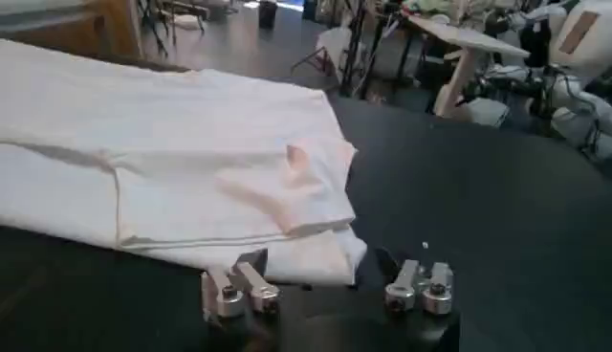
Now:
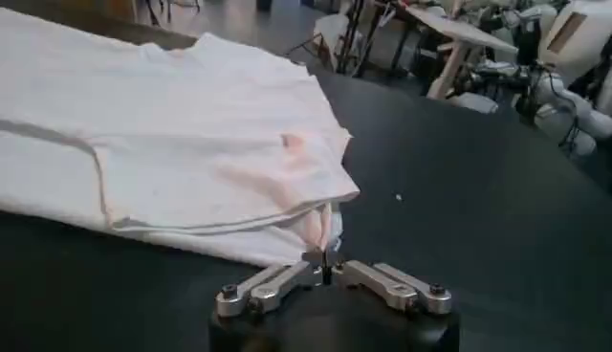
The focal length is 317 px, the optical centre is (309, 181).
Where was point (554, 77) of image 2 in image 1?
[570, 79]
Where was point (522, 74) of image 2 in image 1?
[535, 78]
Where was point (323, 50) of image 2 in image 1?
[327, 63]
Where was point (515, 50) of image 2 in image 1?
[525, 53]
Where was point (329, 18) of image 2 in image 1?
[331, 31]
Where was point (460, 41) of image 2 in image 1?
[467, 49]
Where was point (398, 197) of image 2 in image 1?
[423, 243]
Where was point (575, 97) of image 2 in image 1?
[594, 98]
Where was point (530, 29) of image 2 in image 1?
[537, 29]
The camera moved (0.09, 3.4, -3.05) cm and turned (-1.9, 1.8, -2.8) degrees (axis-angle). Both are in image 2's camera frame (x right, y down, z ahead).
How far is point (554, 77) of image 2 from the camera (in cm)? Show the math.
In image 1: (570, 79)
Lens distortion: small
Without the rotation = (570, 79) rotated by (1.9, -1.8, 2.8) degrees = (561, 83)
Shift in x = 561 - 554 = 7 px, too small to triangulate
Depth by eye ≈ 120.9 cm
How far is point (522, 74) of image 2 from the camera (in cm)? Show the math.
In image 1: (535, 78)
Lens distortion: small
Without the rotation = (535, 78) rotated by (1.9, -1.8, 2.8) degrees = (528, 80)
Shift in x = 528 - 522 = 6 px, too small to triangulate
Depth by eye ≈ 122.8 cm
